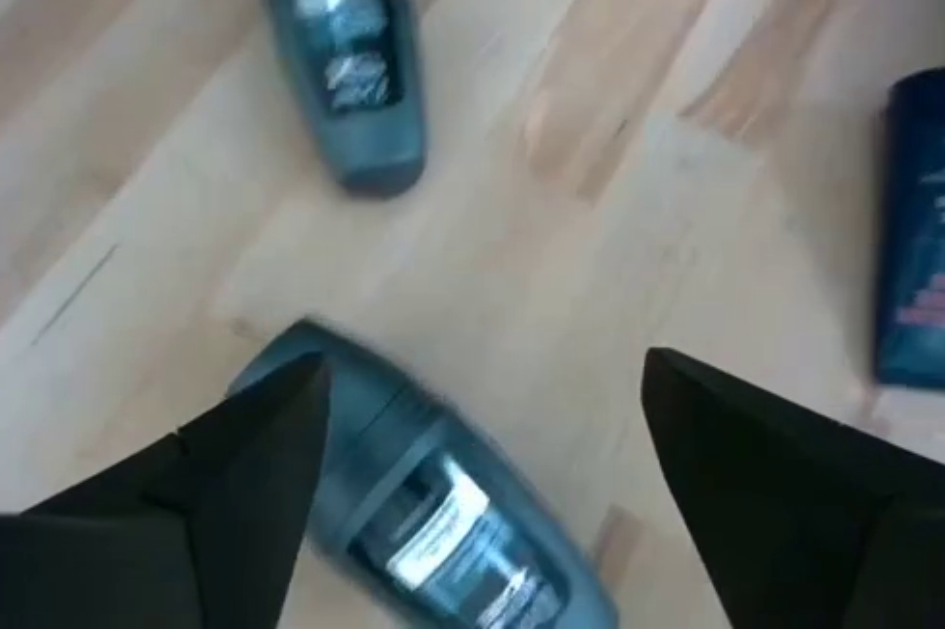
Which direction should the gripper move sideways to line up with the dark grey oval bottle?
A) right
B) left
B
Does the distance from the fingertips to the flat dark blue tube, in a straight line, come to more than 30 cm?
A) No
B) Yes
A
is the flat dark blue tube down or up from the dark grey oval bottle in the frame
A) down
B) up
B
